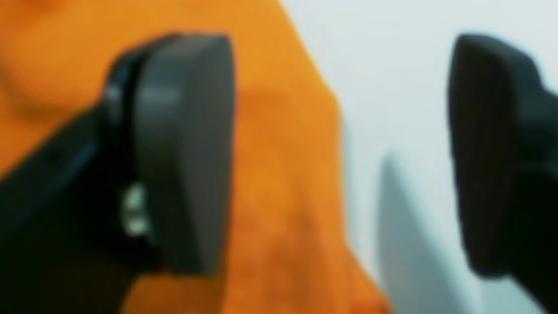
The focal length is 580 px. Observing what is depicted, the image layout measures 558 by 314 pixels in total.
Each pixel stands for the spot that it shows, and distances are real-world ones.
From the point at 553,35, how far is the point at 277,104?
8.4 centimetres

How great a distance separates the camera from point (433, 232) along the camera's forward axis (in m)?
0.164

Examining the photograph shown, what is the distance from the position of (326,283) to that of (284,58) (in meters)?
0.071

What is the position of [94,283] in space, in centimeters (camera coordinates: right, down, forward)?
(-2.5, 1.7, 8.5)

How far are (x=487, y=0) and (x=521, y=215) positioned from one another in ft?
0.362

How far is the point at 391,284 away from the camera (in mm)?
167

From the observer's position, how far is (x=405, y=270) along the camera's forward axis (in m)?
0.166

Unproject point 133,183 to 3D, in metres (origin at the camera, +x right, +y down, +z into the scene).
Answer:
(-0.021, 0.004, 0.089)

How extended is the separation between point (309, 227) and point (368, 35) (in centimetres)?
6.7

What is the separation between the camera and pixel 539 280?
0.081m

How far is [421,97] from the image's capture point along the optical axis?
0.571 feet

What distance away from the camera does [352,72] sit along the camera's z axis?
0.618 feet

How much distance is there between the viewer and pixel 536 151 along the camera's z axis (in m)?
0.075

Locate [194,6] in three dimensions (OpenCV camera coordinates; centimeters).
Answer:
(-2.9, -5.3, 20.3)

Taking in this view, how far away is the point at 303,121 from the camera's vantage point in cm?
17.7

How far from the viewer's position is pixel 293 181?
6.81 inches

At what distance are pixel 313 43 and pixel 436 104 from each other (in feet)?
0.168

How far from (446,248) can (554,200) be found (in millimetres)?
90
